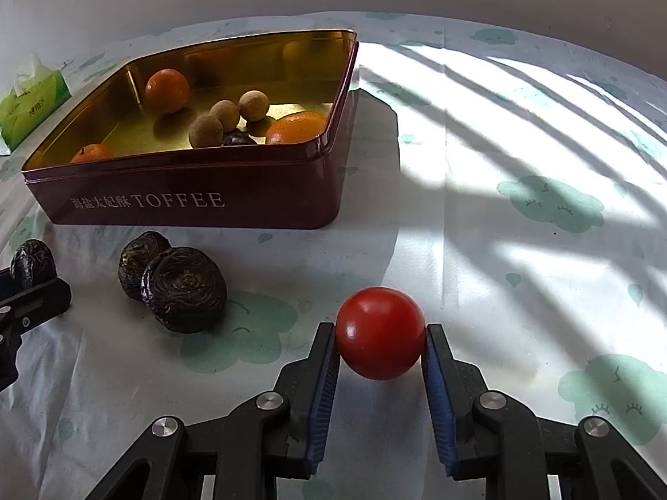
1. What width must the gripper clear to close on the red tomato at (379,324) in cm?
I'd estimate 2.8 cm.
2. Let me know the depth of the red tomato at (379,324). Answer in cm.
It's 10.3 cm away.
